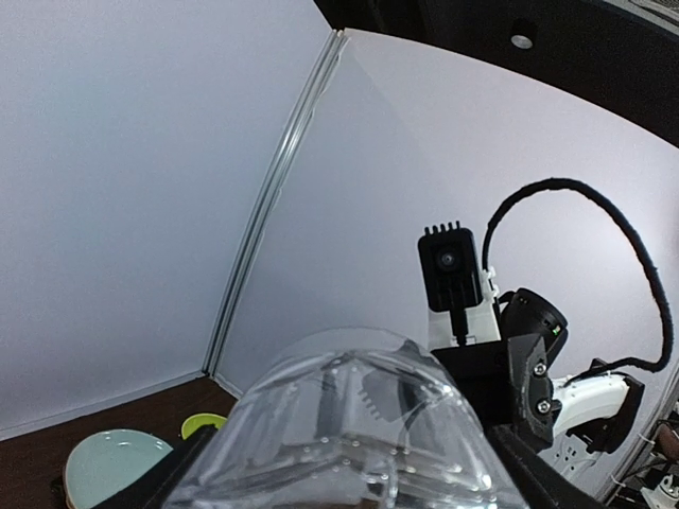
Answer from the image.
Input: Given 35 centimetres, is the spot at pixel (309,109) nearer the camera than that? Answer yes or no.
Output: no
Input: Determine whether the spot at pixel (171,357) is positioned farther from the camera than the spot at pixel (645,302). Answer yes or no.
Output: yes
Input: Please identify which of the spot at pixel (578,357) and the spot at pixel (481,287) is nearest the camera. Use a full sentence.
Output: The spot at pixel (578,357) and the spot at pixel (481,287) differ in depth, and the closer of them is the spot at pixel (481,287).
